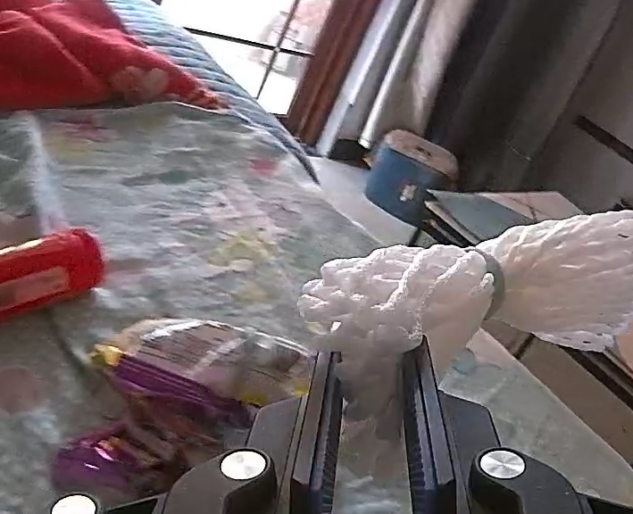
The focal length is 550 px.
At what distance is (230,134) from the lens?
0.503 m

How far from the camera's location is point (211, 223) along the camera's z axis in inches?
15.42

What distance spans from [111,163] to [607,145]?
246.8 centimetres

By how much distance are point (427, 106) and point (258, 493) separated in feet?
6.875

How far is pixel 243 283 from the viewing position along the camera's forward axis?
1.150 ft

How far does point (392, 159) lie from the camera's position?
6.328 ft

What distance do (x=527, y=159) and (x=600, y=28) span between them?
2.234 feet

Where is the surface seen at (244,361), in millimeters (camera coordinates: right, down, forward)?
(-31, 45, 231)

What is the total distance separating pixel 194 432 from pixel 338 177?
196.4cm

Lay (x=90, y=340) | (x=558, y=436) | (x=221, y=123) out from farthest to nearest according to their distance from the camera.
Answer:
(x=221, y=123) > (x=558, y=436) > (x=90, y=340)

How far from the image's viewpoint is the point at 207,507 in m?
0.069

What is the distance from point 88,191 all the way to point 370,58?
1832mm

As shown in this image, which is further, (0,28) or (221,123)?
(221,123)

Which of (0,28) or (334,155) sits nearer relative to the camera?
(0,28)

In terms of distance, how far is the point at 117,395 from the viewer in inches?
9.41

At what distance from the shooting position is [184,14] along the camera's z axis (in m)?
1.709

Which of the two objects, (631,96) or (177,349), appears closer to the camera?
(177,349)

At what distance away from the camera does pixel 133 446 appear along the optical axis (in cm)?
19.2

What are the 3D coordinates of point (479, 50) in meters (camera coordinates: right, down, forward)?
(0.675, -0.866, 2.116)

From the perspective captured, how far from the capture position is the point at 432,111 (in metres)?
2.129

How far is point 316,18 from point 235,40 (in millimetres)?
345

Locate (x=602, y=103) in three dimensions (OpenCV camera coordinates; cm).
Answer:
(134.5, -72.3, 228.2)

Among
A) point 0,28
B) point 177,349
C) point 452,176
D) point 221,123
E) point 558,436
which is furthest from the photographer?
point 452,176
